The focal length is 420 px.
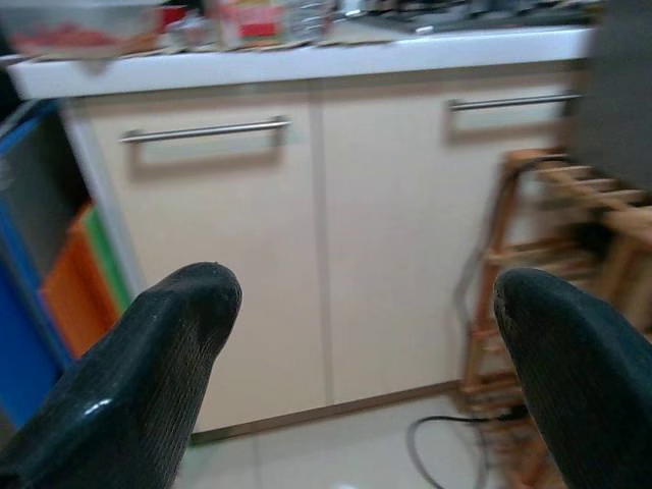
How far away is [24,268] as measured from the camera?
0.494 m

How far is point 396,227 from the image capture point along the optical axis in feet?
2.283

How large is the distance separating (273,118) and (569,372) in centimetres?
53.3

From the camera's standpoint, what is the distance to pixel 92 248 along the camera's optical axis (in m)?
0.576

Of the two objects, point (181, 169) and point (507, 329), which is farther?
point (181, 169)

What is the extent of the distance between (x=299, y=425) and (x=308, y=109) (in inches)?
28.51

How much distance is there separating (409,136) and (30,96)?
0.479 m

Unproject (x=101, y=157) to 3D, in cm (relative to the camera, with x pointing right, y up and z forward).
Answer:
(-29.2, 11.9, 53.4)

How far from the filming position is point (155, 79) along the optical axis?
19.35 inches

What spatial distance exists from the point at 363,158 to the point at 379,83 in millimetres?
108

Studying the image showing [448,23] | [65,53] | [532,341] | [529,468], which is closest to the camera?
[532,341]

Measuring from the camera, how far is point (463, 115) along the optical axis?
607 mm

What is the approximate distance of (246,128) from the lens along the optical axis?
0.538 meters

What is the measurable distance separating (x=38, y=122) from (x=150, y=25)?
7.55 inches

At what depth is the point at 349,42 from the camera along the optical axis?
0.515 metres

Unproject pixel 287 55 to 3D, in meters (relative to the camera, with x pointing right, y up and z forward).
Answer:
(-0.049, 0.237, 0.504)

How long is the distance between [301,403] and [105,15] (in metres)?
0.764

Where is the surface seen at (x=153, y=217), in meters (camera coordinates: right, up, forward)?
(-0.251, 0.045, 0.597)

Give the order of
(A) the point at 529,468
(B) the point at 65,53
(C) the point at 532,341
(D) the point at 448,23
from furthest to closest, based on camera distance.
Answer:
1. (A) the point at 529,468
2. (D) the point at 448,23
3. (B) the point at 65,53
4. (C) the point at 532,341

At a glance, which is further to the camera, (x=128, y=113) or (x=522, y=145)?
(x=522, y=145)

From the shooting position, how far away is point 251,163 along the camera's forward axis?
58.2 cm

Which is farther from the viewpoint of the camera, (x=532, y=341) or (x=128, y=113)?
(x=128, y=113)

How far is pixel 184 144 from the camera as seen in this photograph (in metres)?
0.546
